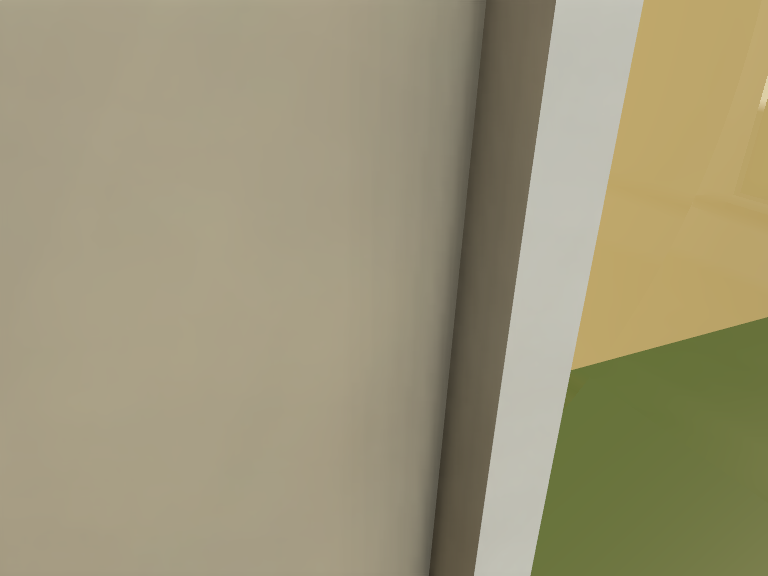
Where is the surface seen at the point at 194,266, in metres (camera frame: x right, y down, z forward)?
(-0.052, -0.006, 0.167)

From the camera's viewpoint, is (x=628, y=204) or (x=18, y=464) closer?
(x=18, y=464)

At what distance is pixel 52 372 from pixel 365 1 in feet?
0.422

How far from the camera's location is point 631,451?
1.071 ft

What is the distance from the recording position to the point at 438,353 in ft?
0.725

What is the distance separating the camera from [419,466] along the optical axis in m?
0.240

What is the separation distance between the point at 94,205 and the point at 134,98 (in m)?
0.028

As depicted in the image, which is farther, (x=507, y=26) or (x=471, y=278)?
(x=471, y=278)

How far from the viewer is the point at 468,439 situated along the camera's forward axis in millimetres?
222

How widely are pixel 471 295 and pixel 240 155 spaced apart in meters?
0.090

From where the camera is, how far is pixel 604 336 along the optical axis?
0.285 metres

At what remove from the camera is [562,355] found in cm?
20.6

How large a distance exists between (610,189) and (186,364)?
0.586 feet

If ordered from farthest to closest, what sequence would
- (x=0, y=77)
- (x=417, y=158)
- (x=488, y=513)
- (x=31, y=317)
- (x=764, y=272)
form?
1. (x=764, y=272)
2. (x=488, y=513)
3. (x=417, y=158)
4. (x=31, y=317)
5. (x=0, y=77)

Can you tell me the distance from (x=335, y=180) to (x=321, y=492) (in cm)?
11.6

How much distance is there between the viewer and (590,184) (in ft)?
0.592

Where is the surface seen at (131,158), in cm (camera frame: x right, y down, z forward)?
(-6.2, -3.2, 14.9)

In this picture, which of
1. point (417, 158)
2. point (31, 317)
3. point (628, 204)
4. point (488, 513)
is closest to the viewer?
point (31, 317)

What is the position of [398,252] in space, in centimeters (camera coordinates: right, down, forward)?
(0.5, -1.1, 19.6)

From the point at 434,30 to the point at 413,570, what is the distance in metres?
0.218

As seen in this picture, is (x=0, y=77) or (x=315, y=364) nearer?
(x=0, y=77)

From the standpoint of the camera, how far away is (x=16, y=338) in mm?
154

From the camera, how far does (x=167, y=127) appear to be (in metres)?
0.150
